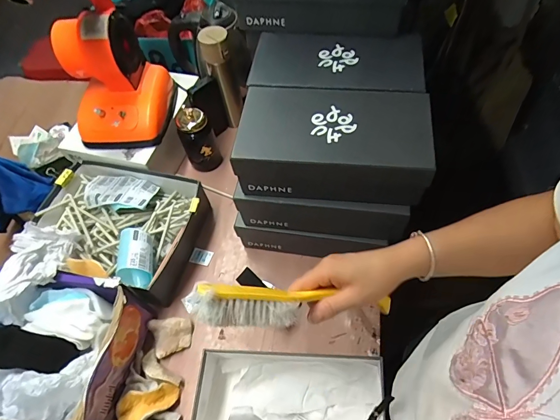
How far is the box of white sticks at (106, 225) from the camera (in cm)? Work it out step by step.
Edges: (53, 186), (189, 259)
Actual size across the line of sight ≈ 33.0 cm
Apparent size = √((189 - 53)² + (259 - 186)²) = 154 px
Focal length ≈ 350 px
Depth = focal length · actual size / apparent size = 350 · 33.0 / 154 = 75.0 cm
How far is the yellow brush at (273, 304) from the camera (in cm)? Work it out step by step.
Edges: (196, 285), (335, 292)
Actual size across the line of sight ≈ 14.7 cm
Apparent size = √((335 - 196)² + (292 - 285)²) = 139 px
Depth = focal length · actual size / apparent size = 350 · 14.7 / 139 = 37.0 cm
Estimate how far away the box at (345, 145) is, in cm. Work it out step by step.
Edges: (234, 143), (434, 150)
Actual size across the line of sight ≈ 32.8 cm
Apparent size = √((434 - 234)² + (150 - 143)²) = 200 px
Depth = focal length · actual size / apparent size = 350 · 32.8 / 200 = 57.4 cm
